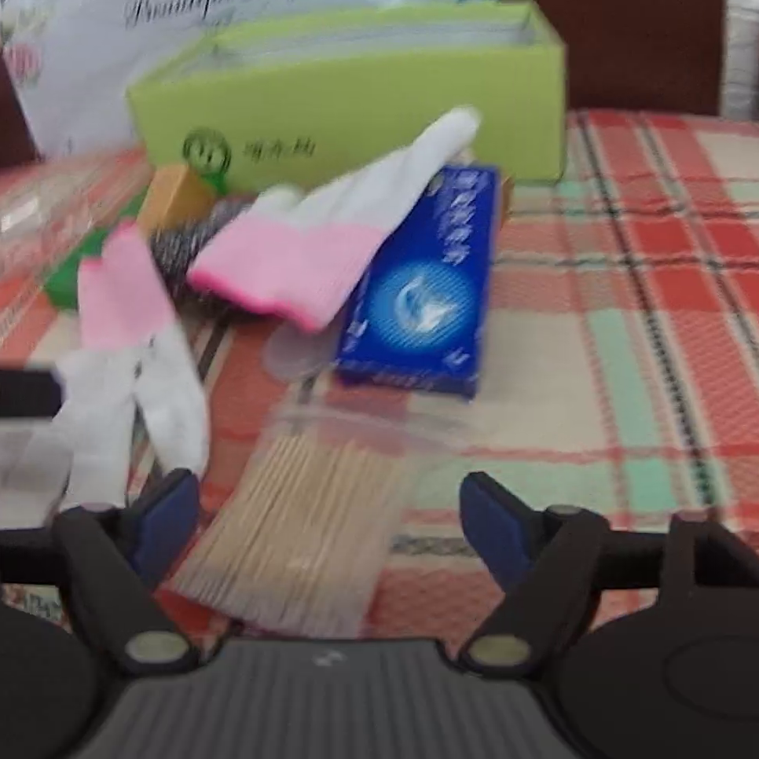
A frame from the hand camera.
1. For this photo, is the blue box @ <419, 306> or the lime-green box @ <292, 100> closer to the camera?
the blue box
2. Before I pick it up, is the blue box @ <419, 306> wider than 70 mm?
nope
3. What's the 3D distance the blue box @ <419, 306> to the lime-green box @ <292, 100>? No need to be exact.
~177 mm
